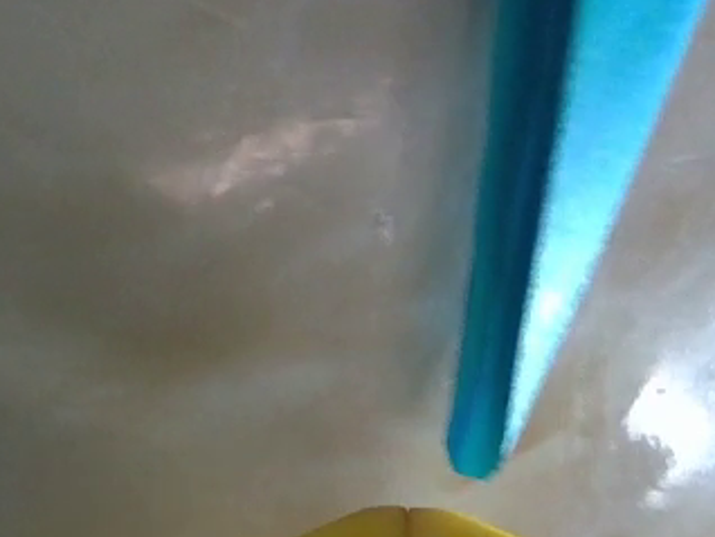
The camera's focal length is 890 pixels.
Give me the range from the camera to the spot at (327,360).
About 8.8 centimeters.
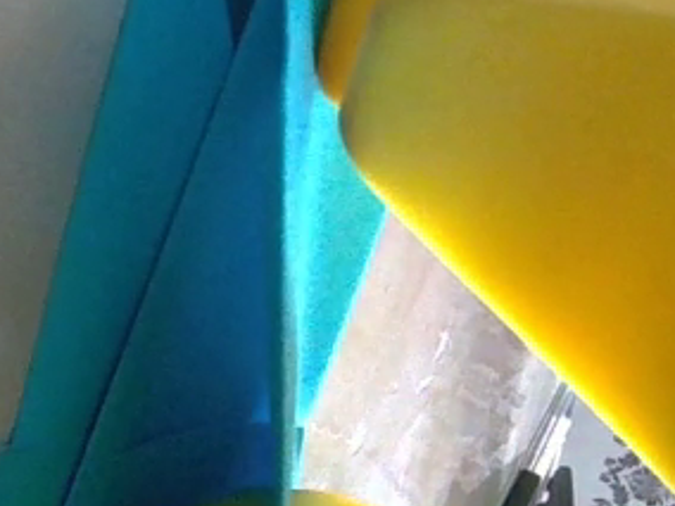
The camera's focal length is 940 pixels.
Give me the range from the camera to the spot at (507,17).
About 6.2 centimeters.
